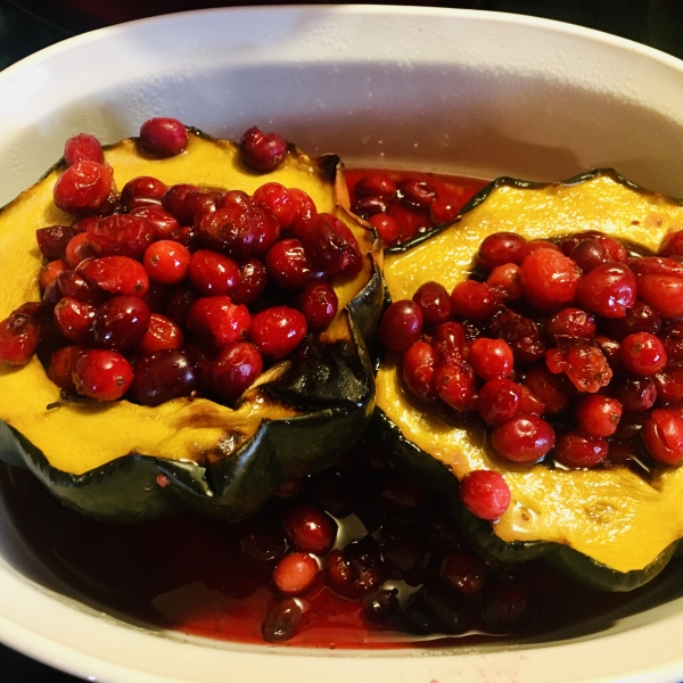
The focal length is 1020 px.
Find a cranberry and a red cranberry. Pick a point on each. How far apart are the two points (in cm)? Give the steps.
Cranberry: pixel (116, 274), depth ~ 27.4 cm
Red cranberry: pixel (523, 438), depth ~ 28.0 cm
Gap across the image ~ 11.9 cm
Depth gap = 28.0 - 27.4 = 0.6 cm
Total distance = sqrt(gap across the image**2 + depth gap**2) = sqrt(11.9**2 + 0.6**2) = 11.9 cm
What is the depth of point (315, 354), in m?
0.28
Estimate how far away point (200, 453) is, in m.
0.26
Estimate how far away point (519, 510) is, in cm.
28.3
